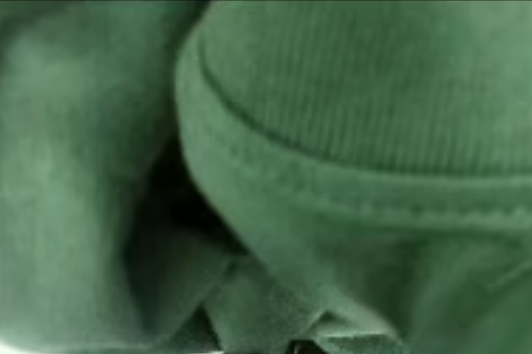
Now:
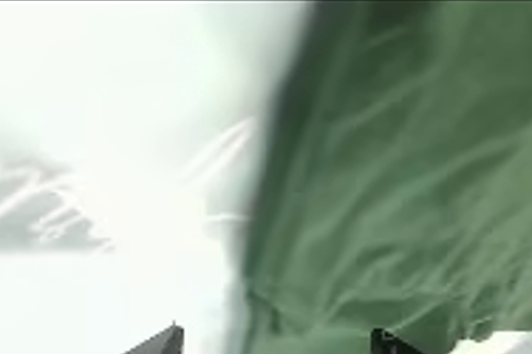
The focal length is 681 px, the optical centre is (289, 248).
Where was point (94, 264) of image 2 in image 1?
out of view
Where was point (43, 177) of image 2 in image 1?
out of view
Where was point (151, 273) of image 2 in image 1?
out of view
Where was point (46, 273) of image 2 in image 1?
out of view
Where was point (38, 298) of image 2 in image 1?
out of view
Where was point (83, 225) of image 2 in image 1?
out of view
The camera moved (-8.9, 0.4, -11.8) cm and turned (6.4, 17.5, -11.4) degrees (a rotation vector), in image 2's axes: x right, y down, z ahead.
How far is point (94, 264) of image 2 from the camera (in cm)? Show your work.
Match in image 1: out of view, so can't triangulate
Estimated depth ≈ 17.0 cm
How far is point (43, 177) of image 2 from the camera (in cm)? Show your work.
Match in image 1: out of view, so can't triangulate
Estimated depth ≈ 14.1 cm
